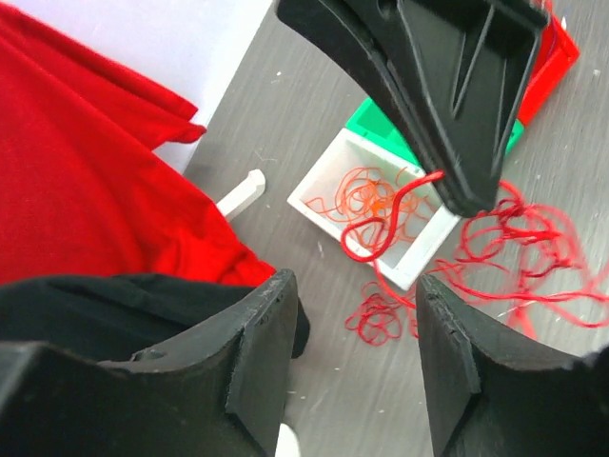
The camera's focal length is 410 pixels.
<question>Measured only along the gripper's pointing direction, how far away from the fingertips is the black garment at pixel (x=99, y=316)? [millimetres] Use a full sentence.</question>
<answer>Along where the gripper points, the separation between its tips and the black garment at pixel (x=99, y=316) is 37 mm.</answer>
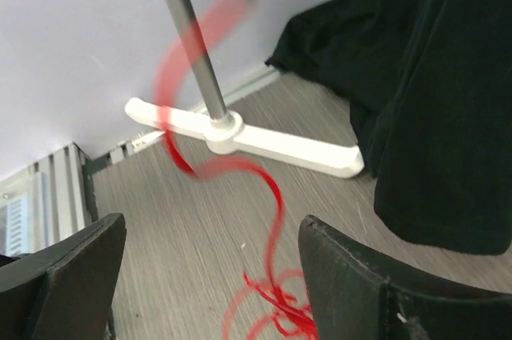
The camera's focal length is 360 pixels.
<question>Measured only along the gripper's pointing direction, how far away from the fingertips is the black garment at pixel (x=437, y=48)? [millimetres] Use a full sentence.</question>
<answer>Along where the gripper points, the separation between its tips and the black garment at pixel (x=437, y=48) is 49 mm.</answer>
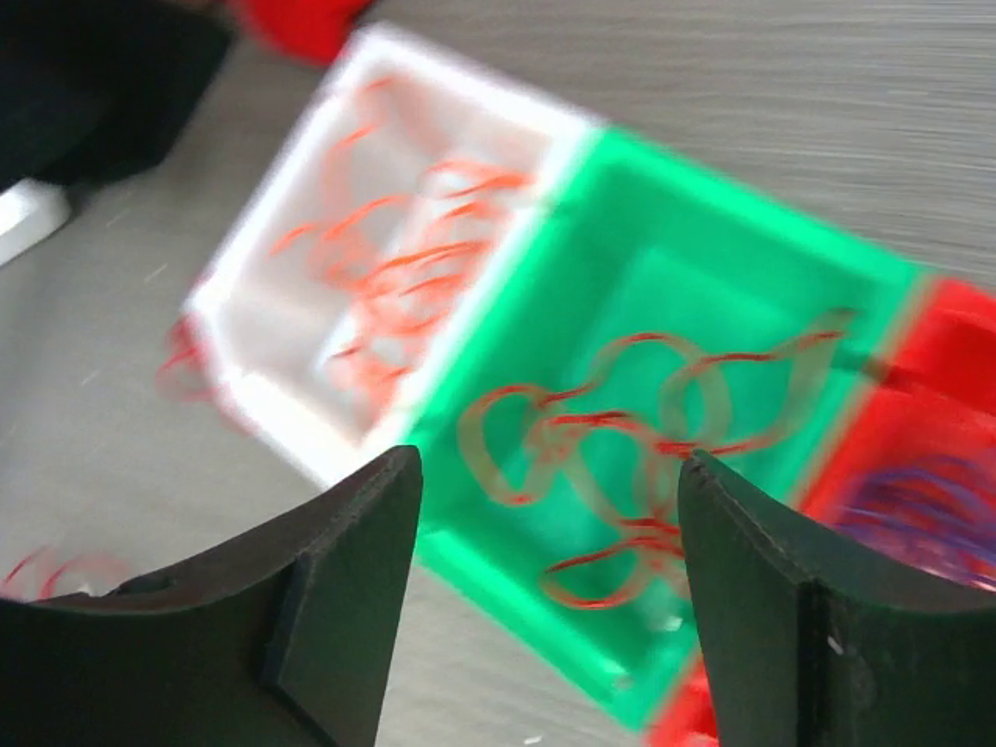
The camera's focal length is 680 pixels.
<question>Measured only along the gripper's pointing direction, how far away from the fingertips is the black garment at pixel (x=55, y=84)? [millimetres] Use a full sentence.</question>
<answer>Along where the gripper points, the separation between its tips and the black garment at pixel (x=55, y=84) is 180 mm.</answer>
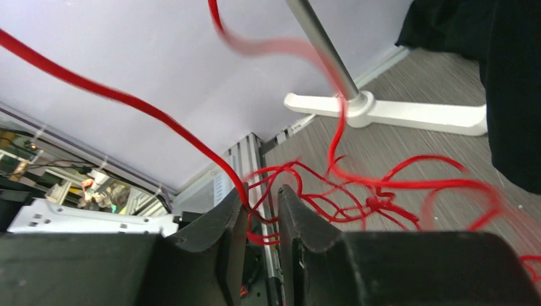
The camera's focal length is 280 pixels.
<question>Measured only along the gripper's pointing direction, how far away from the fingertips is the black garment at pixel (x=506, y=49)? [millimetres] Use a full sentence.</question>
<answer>Along where the gripper points, the separation between its tips and the black garment at pixel (x=506, y=49) is 33 mm.</answer>
